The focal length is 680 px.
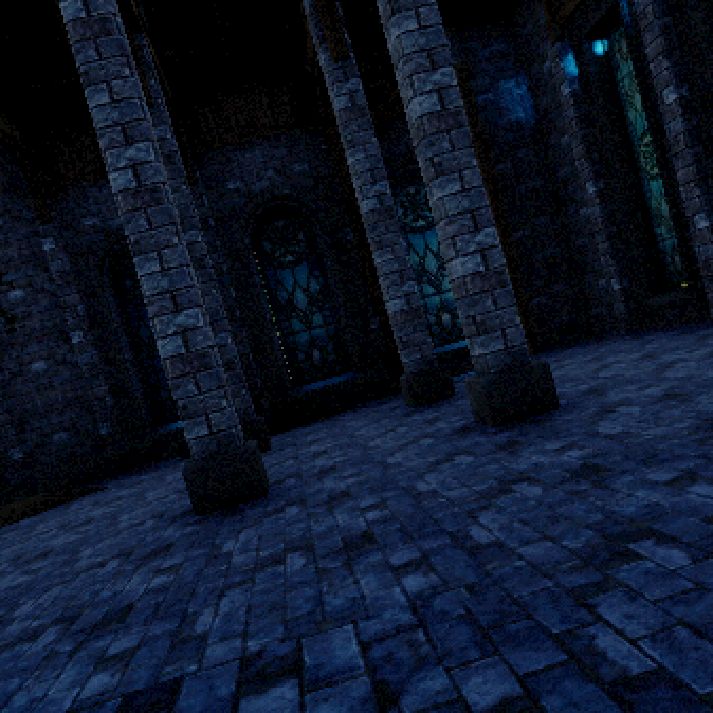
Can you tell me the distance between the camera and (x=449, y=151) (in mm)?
6854

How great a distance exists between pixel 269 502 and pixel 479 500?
2.51m

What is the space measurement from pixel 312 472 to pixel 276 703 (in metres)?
4.80

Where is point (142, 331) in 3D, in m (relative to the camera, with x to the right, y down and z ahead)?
(-4.53, -0.50, 14.40)

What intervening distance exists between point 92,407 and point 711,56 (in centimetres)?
1235

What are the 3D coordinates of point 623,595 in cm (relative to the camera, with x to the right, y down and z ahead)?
(97, 87, 241)

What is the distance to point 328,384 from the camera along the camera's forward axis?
14.1 metres

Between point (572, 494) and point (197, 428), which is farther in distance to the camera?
point (197, 428)

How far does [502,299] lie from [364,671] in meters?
4.99

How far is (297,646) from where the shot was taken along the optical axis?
9.30 feet

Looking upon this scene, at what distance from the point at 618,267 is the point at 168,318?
32.1 feet

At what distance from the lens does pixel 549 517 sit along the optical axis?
11.6ft

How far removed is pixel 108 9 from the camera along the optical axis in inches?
258

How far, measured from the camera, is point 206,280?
10.5 metres

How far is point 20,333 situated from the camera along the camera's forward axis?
13754mm

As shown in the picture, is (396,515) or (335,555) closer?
(335,555)

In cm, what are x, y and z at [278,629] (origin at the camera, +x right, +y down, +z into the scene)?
(-36, 124, 300)

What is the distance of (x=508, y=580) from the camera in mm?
2834

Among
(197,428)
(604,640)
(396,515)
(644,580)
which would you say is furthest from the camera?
(197,428)

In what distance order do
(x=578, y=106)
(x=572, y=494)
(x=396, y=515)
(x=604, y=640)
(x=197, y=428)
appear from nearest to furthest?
(x=604, y=640) → (x=572, y=494) → (x=396, y=515) → (x=197, y=428) → (x=578, y=106)

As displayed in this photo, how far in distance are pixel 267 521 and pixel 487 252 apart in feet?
11.3

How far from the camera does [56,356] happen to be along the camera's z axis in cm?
1381

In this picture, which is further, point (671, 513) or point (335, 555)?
point (335, 555)
